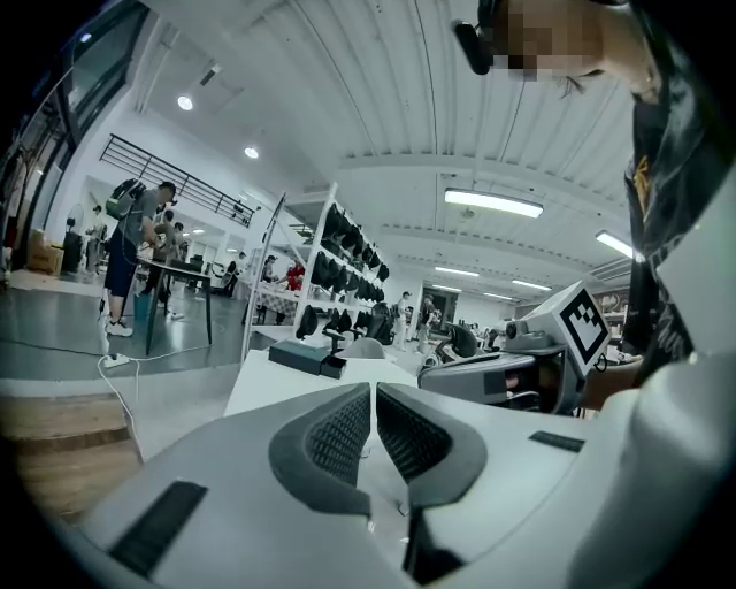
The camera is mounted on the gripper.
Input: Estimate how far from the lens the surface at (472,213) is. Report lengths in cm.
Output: 196.9 cm.
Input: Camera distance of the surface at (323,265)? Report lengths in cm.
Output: 128.4 cm.
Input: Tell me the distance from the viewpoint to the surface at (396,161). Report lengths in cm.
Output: 172.3 cm.
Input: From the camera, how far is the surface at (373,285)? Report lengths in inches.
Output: 95.2 in.
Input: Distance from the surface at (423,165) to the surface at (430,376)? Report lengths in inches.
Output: 87.3 in.
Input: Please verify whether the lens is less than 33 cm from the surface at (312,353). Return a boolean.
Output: False
